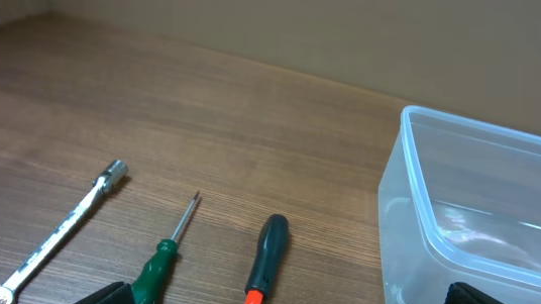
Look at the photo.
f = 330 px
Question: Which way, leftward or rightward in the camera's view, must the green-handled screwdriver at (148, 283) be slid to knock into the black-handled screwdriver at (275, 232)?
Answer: rightward

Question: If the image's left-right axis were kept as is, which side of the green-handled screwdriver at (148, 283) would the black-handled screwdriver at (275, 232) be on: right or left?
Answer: right

